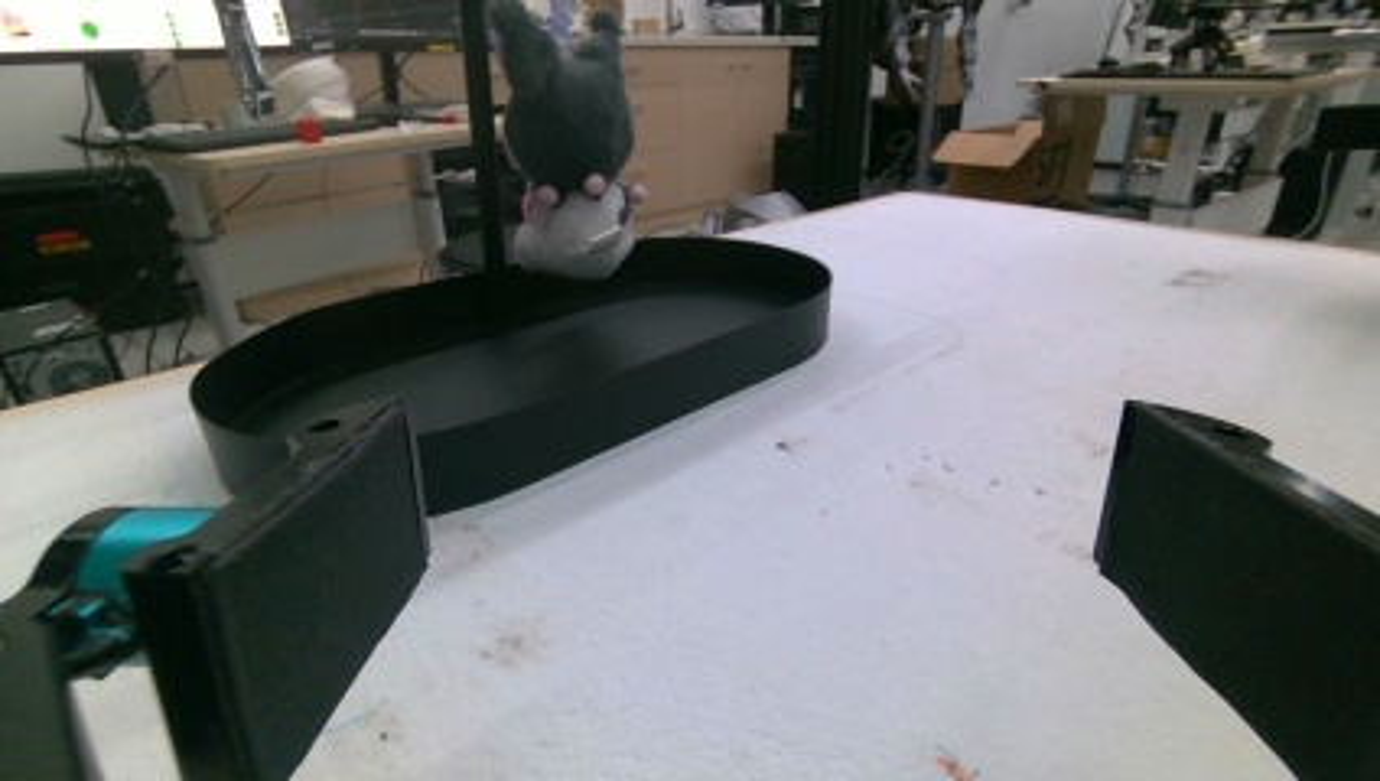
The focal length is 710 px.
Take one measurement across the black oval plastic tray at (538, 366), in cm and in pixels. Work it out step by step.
Real span ≈ 25.5 cm
Edges: (209, 448), (829, 310)
Span in the image = √((829 − 209)² + (448 − 310)²) = 635 px
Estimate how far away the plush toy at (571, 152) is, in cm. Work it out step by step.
Real span ≈ 10.5 cm
Edges: (560, 49), (585, 279)
Span in the image = √((585 − 560)² + (279 − 49)²) = 231 px
Distance = focal length × real span ÷ span in the image = 710 × 10.5 ÷ 231 = 32.3 cm
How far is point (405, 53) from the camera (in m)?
1.828
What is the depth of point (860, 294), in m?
0.428
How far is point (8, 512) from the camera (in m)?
0.238
